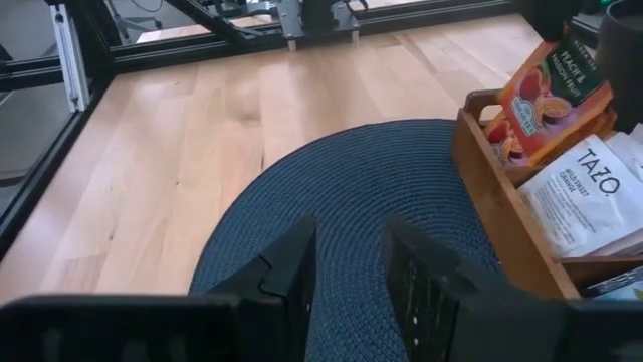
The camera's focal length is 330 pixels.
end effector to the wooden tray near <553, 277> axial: 5 centimetres
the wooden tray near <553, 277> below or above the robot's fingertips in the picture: below
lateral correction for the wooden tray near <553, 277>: right
